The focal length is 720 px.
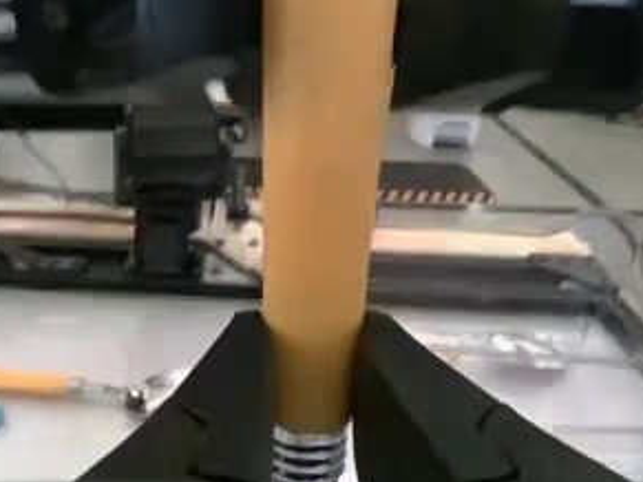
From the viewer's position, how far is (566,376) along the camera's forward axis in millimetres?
549

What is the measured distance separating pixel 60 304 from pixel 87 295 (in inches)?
0.98

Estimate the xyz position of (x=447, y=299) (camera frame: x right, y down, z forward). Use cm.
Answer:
(10.2, 4.8, 61.8)

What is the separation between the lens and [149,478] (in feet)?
0.19

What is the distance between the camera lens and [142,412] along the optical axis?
0.47 meters

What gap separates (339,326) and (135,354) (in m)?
0.45

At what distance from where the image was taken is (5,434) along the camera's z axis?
430 millimetres

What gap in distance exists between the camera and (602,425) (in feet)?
1.63

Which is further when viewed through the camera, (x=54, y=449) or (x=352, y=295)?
(x=54, y=449)

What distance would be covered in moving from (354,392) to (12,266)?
0.54 meters

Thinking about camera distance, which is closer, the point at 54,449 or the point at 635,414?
the point at 54,449

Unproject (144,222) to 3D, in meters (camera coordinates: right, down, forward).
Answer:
(-0.141, -0.015, 0.558)

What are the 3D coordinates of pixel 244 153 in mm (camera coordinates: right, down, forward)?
(-62, -68, 555)

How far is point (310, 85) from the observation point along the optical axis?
0.09 meters

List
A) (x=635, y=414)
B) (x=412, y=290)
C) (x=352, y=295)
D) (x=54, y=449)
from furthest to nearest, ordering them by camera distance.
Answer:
(x=412, y=290) > (x=635, y=414) > (x=54, y=449) > (x=352, y=295)

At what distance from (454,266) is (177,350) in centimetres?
25.8

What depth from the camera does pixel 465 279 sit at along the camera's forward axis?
0.65m

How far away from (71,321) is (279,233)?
1.651ft

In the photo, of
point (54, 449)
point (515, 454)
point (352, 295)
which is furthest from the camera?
point (54, 449)

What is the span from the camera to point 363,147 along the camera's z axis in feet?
0.30

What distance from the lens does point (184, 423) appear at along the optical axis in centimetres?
7.0

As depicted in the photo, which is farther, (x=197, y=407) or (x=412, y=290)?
(x=412, y=290)
